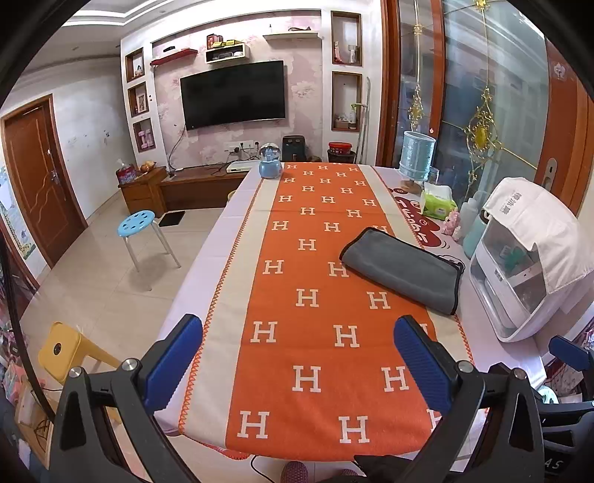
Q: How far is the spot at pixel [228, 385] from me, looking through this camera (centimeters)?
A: 31.9 centimeters
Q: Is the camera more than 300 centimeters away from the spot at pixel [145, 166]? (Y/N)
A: N
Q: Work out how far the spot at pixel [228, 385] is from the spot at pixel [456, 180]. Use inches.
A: 42.3 inches
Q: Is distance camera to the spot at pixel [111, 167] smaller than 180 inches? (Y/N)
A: Y
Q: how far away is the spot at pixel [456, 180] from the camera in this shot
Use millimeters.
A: 780 millimeters
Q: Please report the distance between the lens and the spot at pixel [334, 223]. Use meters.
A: 0.679 meters
